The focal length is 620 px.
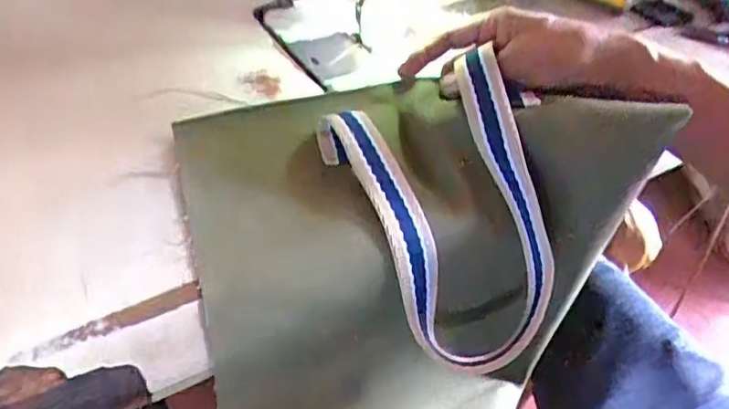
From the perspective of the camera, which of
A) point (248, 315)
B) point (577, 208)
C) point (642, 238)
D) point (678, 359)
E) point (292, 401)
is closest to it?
point (248, 315)

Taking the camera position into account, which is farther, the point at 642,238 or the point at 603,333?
the point at 642,238

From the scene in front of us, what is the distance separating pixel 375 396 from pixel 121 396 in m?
0.17

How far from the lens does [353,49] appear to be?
0.53 metres

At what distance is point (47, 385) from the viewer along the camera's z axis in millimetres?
310

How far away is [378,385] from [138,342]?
0.17 m

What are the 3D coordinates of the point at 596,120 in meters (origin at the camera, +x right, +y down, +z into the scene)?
(0.162, -0.059, 0.432)

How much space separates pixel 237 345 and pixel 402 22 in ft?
1.07

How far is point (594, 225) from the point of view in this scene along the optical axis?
0.45 metres

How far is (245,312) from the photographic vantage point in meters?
0.35

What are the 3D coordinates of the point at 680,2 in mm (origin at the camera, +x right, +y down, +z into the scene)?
(330, -212, 650)

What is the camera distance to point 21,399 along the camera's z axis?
305 mm

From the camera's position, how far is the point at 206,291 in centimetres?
34.6

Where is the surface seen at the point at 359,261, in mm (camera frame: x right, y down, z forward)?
(-3, 34, 372)

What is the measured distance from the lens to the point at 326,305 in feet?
1.23

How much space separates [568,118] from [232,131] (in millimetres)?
234

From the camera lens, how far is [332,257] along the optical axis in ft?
1.20

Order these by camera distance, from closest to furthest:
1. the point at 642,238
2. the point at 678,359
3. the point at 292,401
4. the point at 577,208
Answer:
the point at 292,401
the point at 577,208
the point at 678,359
the point at 642,238

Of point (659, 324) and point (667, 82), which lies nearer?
point (667, 82)

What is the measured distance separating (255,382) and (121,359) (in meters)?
0.08

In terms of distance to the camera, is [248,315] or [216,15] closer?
[248,315]

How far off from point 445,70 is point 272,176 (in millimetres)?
164

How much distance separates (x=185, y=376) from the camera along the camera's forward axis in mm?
335
